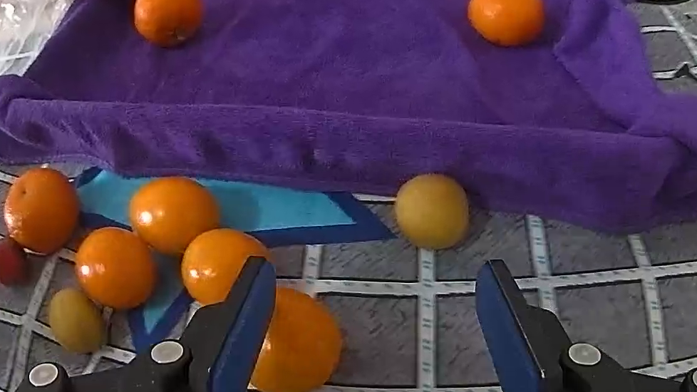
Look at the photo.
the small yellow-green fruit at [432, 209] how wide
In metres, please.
0.026 metres
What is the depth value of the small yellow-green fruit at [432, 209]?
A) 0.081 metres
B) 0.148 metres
B
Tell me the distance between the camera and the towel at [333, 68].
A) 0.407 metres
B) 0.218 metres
B
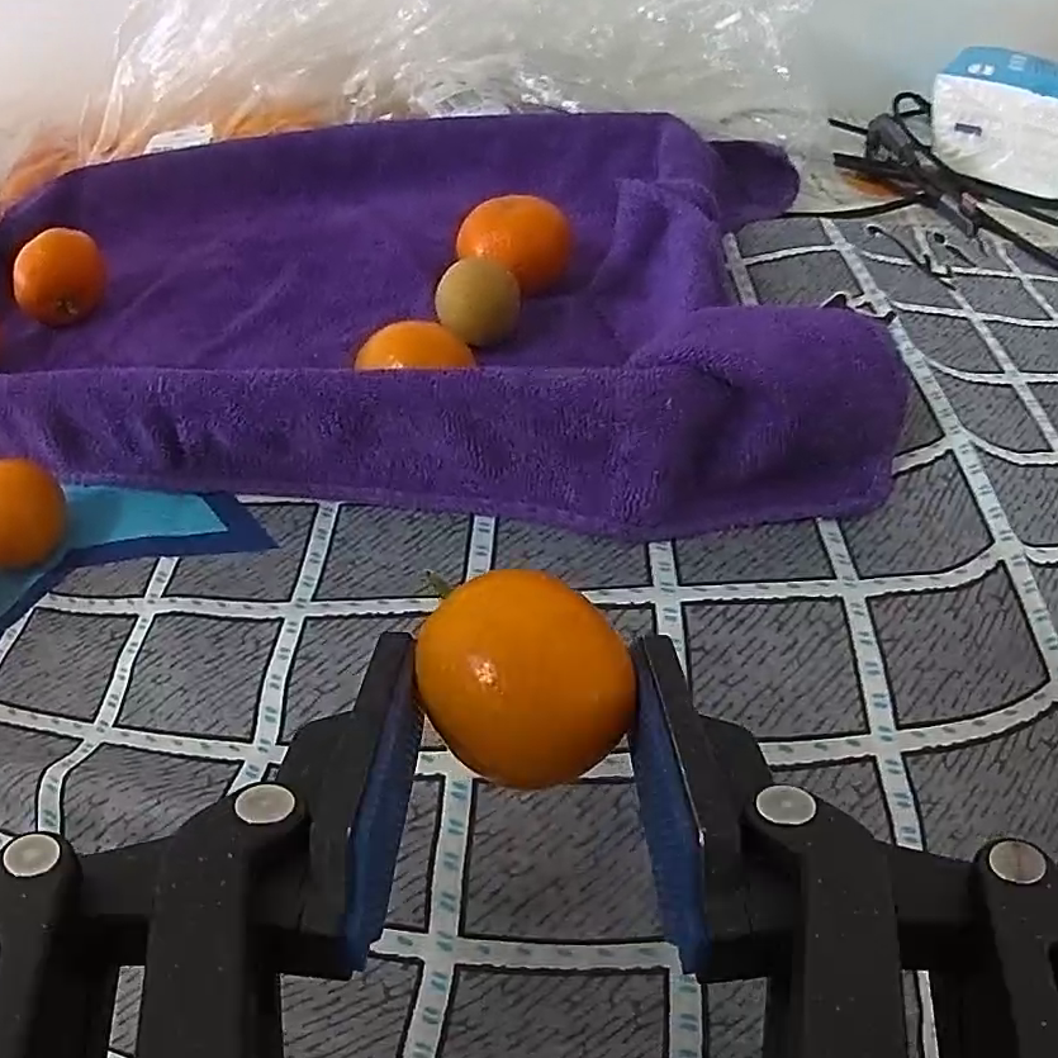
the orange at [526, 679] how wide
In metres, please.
0.028 metres
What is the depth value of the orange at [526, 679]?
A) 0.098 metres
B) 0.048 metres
A
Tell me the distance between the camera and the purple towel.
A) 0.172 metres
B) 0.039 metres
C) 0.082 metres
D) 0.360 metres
A
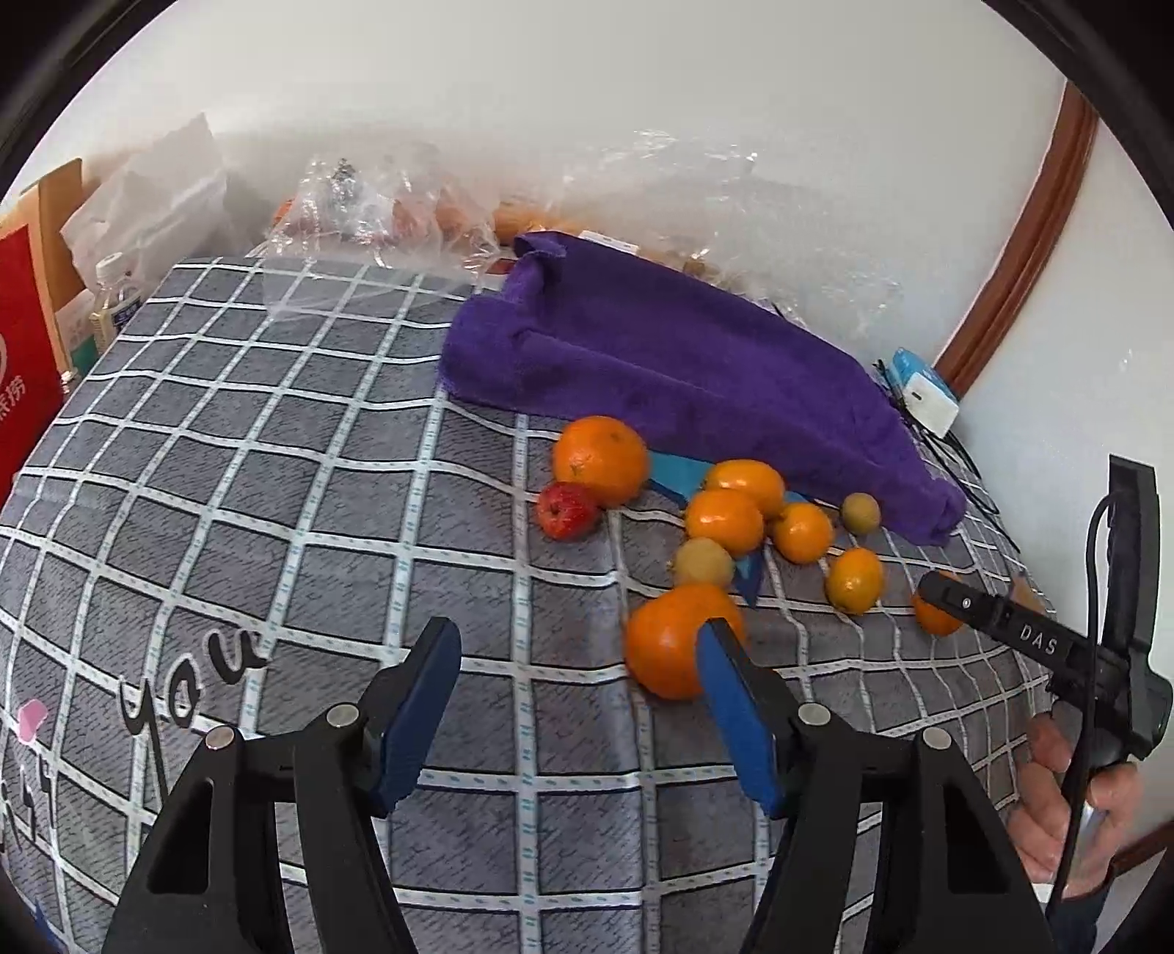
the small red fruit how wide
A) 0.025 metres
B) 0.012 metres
A
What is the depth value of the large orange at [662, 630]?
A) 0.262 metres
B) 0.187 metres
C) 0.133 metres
C
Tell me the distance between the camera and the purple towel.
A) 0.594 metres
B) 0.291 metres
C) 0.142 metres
B
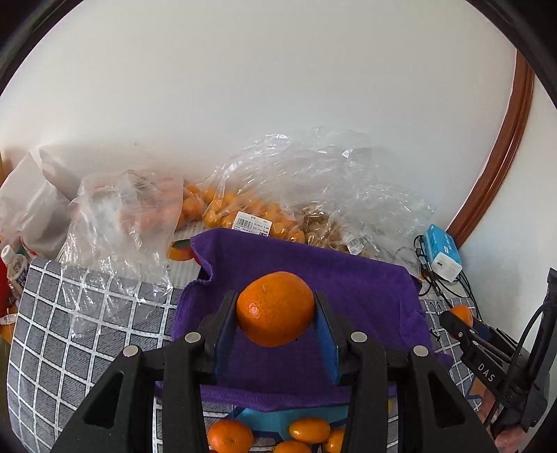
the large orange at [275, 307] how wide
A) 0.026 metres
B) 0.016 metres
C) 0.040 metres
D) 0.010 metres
C
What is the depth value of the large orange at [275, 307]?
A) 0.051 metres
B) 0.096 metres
B
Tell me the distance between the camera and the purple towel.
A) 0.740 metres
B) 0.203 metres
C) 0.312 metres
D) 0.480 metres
C
